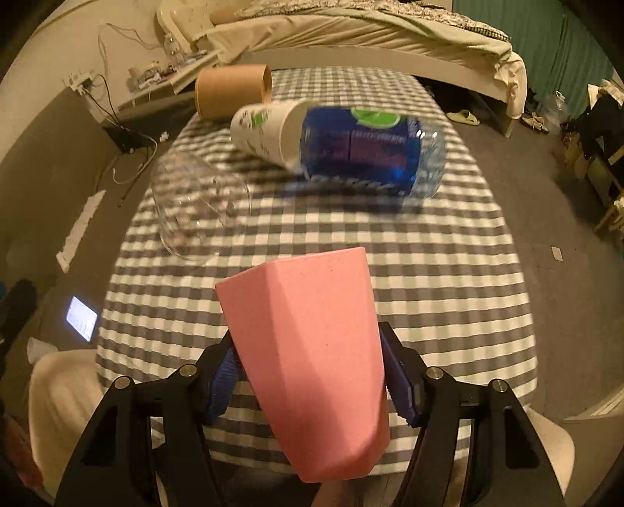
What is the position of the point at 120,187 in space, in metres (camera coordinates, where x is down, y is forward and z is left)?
(-0.246, 0.578, 0.630)

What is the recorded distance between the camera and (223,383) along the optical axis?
7.6 cm

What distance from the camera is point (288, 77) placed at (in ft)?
1.129

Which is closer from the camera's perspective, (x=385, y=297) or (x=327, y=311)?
(x=327, y=311)

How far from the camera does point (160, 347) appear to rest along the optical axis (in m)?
0.153

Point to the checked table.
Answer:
(449, 296)

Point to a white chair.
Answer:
(185, 16)

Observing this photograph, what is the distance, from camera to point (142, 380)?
0.140 metres

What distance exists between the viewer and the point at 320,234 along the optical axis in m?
0.187

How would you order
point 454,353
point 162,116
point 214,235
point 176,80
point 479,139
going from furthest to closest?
point 479,139 → point 176,80 → point 162,116 → point 214,235 → point 454,353

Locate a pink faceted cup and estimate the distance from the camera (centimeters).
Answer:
(312, 351), 7.9 centimeters

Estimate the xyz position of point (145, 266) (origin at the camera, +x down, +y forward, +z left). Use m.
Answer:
(0.004, 0.188, 0.157)

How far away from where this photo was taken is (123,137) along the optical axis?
63.5 centimetres

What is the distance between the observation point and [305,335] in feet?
0.257

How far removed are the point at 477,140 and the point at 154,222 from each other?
151.3cm

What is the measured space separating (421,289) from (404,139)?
0.108 metres

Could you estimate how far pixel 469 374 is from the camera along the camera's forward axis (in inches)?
4.99

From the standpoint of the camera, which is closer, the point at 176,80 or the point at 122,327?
the point at 122,327

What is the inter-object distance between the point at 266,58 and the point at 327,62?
0.338 metres

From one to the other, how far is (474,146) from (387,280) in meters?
1.335
